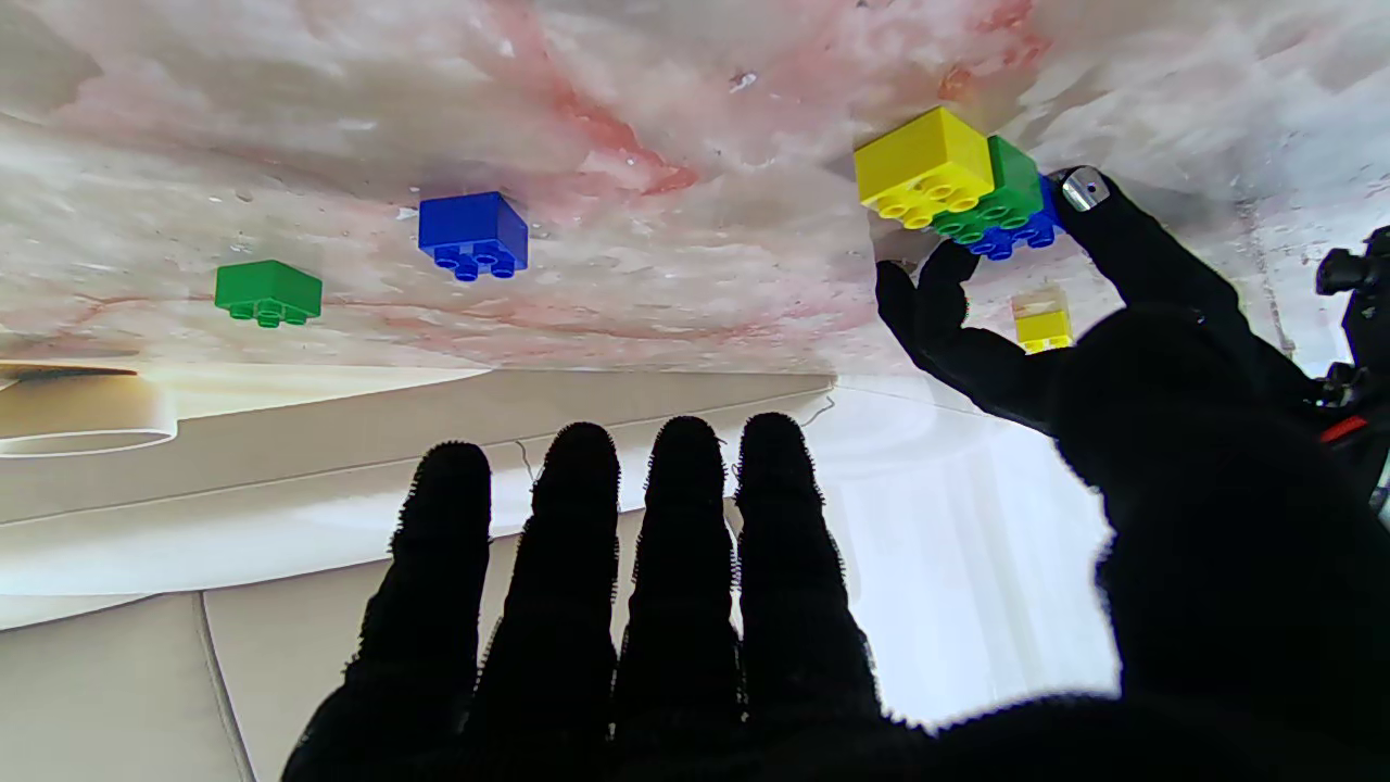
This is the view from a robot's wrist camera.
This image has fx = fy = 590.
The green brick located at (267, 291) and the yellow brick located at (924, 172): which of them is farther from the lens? Probably the green brick.
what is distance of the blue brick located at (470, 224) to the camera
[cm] Roughly 22.0 centimetres from the viewpoint.
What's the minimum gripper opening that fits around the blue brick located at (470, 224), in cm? roughly 4.0 centimetres
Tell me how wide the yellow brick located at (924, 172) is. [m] That'd be about 0.044 metres.
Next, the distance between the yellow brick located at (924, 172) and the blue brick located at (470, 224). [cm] Close to 15.8 centimetres.
